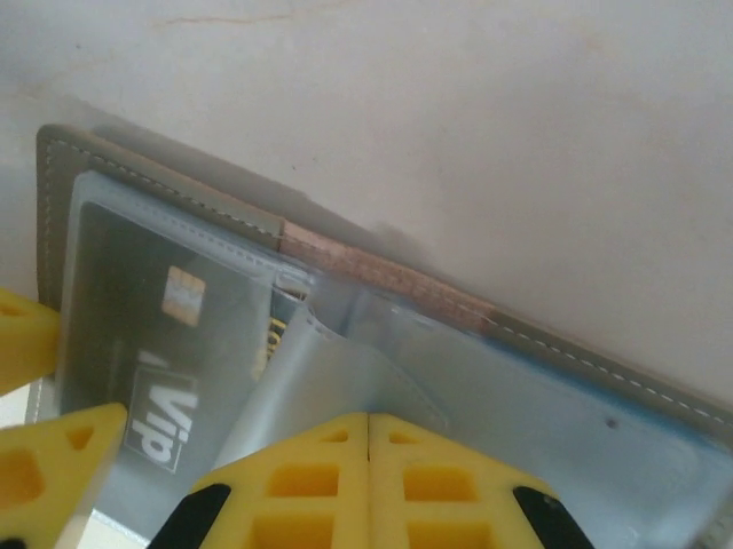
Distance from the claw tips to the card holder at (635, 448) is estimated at 0.05 metres.
